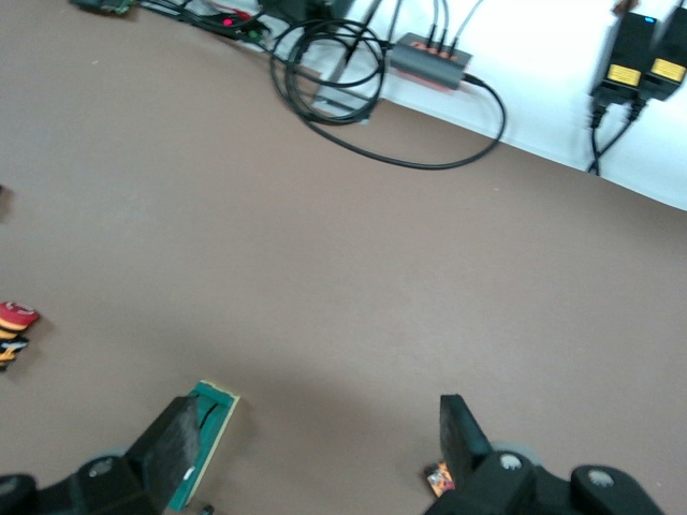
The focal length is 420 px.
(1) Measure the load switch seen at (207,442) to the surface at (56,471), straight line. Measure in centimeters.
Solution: 18.6 centimeters.
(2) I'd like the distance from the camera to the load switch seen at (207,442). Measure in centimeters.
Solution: 41.8 centimeters.
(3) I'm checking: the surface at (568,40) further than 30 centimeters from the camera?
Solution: Yes.
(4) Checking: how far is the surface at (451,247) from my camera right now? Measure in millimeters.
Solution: 479 millimeters.
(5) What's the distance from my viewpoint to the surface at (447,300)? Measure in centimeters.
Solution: 46.6 centimeters.
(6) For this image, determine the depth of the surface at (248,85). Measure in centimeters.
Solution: 54.4 centimeters.
